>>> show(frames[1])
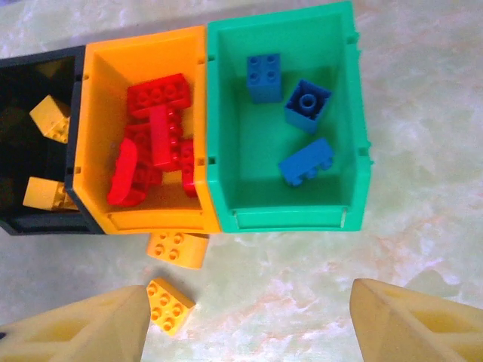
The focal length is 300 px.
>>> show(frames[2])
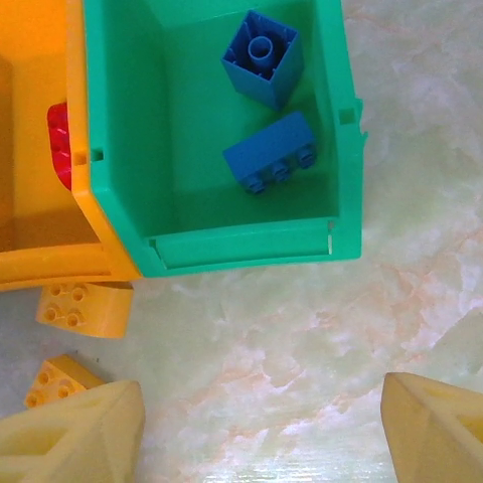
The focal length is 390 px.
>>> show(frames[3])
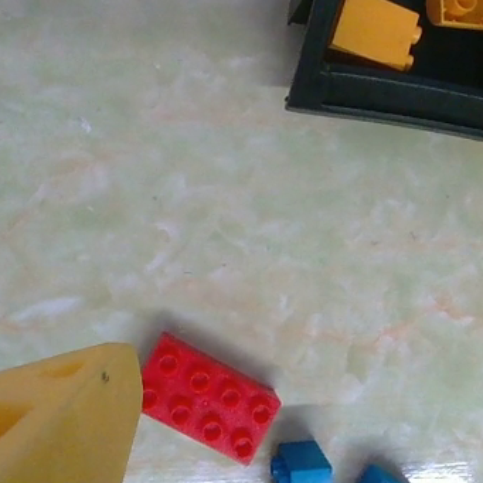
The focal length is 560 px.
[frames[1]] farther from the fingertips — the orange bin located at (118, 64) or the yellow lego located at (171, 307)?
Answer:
orange bin
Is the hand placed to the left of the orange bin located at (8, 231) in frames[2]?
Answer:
no
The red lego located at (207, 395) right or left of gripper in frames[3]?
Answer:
left
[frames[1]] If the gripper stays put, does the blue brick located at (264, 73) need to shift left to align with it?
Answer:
yes
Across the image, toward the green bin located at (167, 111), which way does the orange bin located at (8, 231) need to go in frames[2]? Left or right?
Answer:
right
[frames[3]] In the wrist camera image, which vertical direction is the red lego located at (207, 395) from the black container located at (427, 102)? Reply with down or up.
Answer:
down
